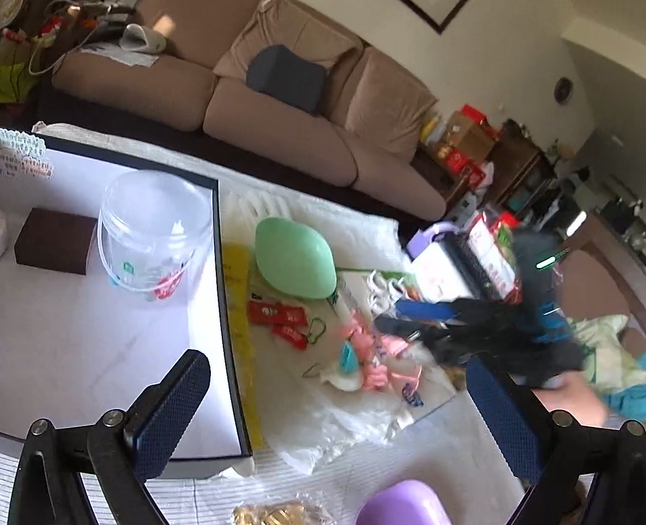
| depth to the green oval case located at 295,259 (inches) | 17.5 |
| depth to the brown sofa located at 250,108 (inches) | 38.4 |
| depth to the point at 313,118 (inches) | 49.4 |
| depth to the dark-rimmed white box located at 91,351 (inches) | 8.7 |
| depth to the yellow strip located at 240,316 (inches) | 13.5 |
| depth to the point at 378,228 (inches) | 28.0 |
